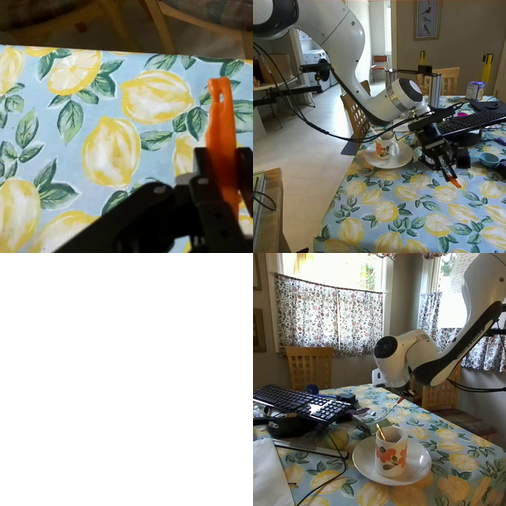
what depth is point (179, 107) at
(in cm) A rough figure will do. 32
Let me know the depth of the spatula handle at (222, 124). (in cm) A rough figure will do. 16
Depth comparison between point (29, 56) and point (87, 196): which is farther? point (29, 56)
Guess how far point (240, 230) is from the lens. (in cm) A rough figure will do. 9
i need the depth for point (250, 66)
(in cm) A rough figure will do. 30
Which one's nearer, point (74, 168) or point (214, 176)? point (214, 176)
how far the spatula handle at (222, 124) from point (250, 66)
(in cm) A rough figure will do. 17
